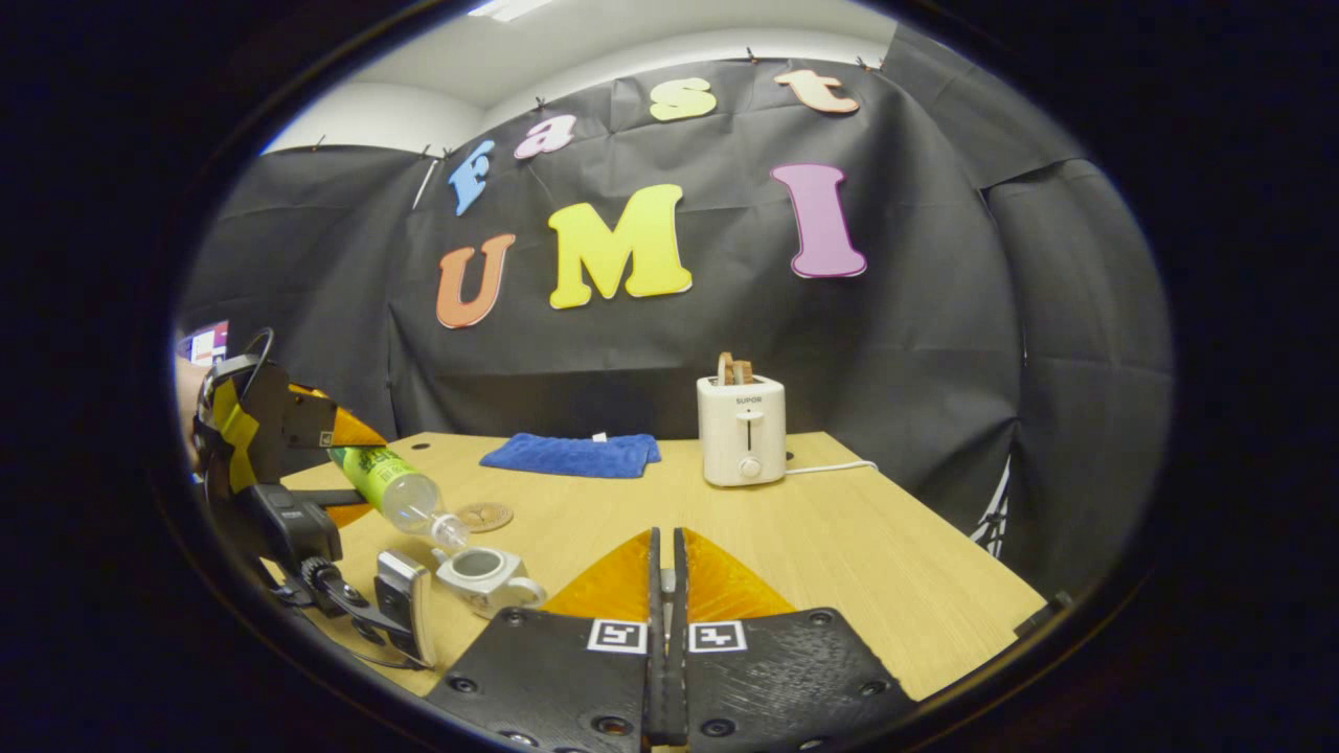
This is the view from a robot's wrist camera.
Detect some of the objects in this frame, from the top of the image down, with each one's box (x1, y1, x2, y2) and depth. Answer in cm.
1. blue letter: [449, 140, 495, 216]; 83.5 cm
2. purple letter: [771, 163, 867, 278]; 54.9 cm
3. yellow letter: [548, 184, 691, 310]; 68.6 cm
4. orange letter: [436, 234, 516, 328]; 83.1 cm
5. white toaster: [697, 375, 786, 486]; 44.6 cm
6. blue towel: [480, 433, 660, 478]; 61.1 cm
7. round wooden coaster: [455, 503, 514, 532]; 35.6 cm
8. white cup: [432, 546, 547, 619]; 16.6 cm

